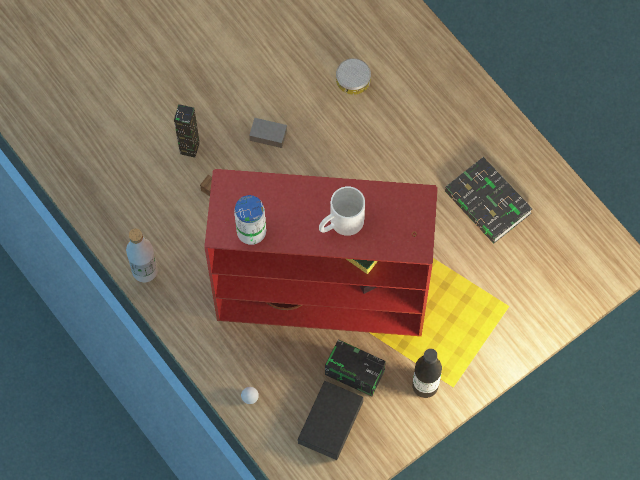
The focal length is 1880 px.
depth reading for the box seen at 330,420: 4.22 m
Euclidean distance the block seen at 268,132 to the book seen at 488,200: 0.55 m
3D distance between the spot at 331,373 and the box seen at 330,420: 0.11 m
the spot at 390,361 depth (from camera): 4.31 m
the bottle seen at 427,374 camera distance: 4.13 m
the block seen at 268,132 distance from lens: 4.48 m
